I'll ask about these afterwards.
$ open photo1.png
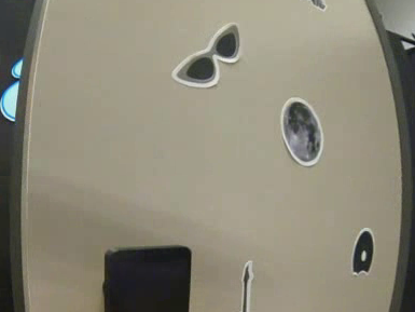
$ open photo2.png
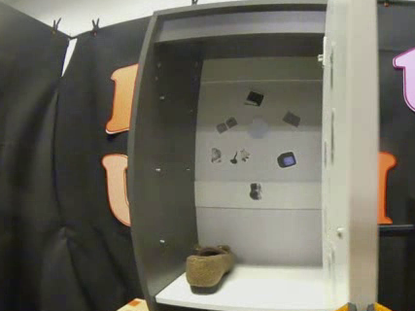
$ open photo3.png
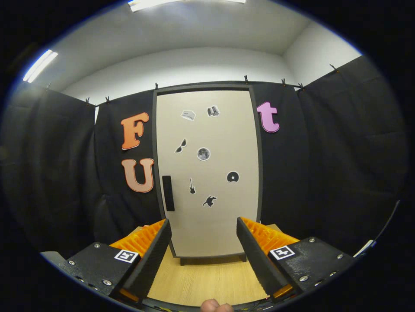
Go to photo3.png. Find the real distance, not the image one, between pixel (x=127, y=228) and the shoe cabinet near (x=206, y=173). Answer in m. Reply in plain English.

It's about 1.041 m.

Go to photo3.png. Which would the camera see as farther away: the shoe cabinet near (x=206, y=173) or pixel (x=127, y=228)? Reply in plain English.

Probably pixel (x=127, y=228).

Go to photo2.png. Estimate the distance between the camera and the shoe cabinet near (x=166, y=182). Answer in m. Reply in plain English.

0.677 m.

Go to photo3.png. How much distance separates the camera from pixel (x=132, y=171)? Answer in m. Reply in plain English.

Depth: 0.922 m.

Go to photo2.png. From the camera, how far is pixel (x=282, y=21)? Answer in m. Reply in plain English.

Approximately 0.531 m.

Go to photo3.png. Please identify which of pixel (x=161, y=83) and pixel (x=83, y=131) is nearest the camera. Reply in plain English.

Going with pixel (x=83, y=131).

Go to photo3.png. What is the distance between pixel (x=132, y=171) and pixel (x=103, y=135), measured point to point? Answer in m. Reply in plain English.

Approximately 0.444 m.

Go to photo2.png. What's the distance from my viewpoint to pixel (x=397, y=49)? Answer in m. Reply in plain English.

0.842 m.

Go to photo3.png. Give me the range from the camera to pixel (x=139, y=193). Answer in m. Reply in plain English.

Estimated at 0.930 m.

